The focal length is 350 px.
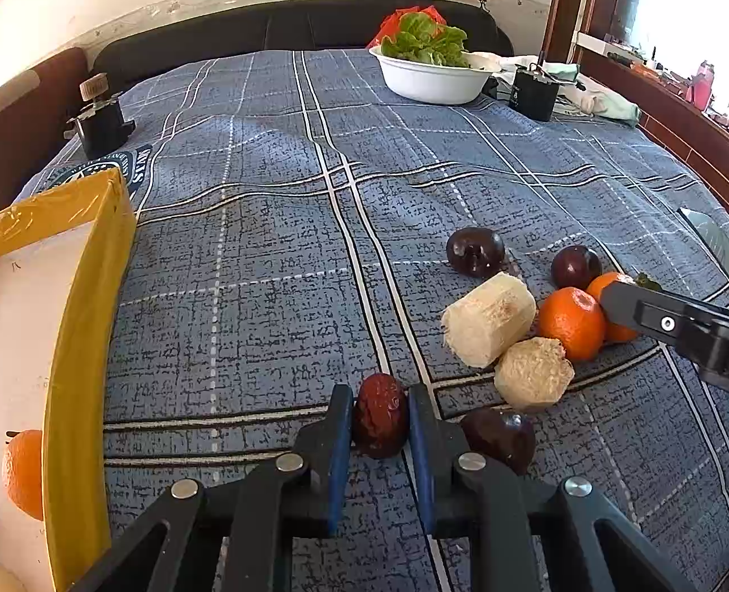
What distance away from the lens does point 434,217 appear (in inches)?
7.81

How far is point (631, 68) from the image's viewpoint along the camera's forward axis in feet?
2.350

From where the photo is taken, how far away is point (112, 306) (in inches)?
5.60

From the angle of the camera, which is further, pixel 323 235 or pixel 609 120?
pixel 609 120

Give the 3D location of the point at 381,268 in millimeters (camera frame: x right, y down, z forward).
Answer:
(9, -14, 174)

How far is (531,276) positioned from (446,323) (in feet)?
0.227

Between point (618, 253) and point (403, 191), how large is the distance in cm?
15.8

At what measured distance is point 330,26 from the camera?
1.064m

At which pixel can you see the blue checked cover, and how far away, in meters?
[281,264], 0.174 meters

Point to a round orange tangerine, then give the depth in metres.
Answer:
(573, 322), 0.126 metres

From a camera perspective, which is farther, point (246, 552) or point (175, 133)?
point (175, 133)

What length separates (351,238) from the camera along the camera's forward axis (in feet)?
0.609

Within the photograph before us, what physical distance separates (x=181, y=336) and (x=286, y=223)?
86 millimetres

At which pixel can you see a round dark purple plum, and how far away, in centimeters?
(497,436), 9.9 centimeters

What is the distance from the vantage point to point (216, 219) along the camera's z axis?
0.198 m

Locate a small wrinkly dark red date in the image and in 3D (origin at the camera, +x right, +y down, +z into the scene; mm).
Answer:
(380, 413), at (5, 39, 111)

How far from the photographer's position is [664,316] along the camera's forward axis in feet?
0.323

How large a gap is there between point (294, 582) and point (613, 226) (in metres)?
0.293

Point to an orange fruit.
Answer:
(23, 471)

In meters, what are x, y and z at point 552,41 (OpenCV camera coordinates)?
(0.850, -1.196, 1.111)

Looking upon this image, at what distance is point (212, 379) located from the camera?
13.2cm

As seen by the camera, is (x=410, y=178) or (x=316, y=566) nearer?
(x=316, y=566)
